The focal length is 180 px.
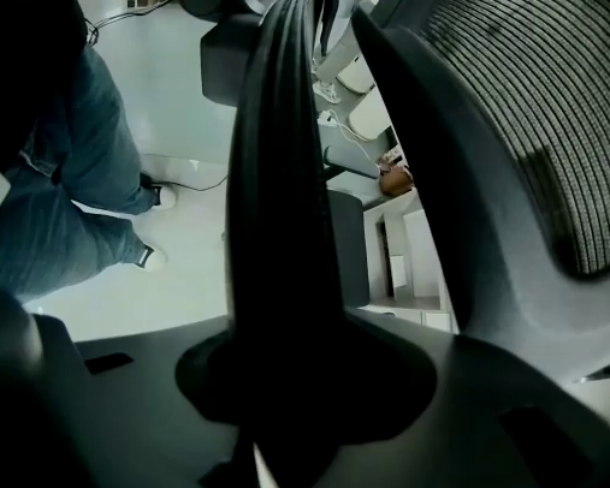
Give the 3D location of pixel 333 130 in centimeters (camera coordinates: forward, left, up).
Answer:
(117.0, -21.6, 83.2)

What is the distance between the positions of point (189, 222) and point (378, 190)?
4.303 ft

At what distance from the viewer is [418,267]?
1.143m

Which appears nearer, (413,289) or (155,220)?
(155,220)

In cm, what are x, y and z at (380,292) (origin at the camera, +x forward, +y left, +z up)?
(139.0, -60.0, -39.8)

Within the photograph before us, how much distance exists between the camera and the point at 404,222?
1.238m

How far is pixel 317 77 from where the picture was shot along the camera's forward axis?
1136 mm

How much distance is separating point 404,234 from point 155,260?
155.4cm

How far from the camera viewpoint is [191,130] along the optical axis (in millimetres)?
792

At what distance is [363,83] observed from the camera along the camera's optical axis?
133.2cm

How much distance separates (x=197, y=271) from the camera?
2.983 feet

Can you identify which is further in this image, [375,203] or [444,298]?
[375,203]

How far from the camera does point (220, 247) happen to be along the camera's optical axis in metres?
0.980

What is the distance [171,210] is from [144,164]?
0.364 metres

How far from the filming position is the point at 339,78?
1.380 meters

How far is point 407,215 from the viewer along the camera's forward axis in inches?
48.35

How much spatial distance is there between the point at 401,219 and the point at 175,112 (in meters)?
1.650

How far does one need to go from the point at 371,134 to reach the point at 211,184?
4.206 ft

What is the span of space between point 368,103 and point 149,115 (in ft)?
4.822

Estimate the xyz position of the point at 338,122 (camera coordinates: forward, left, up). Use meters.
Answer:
(1.220, -0.269, 0.952)

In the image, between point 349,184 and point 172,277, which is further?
point 349,184
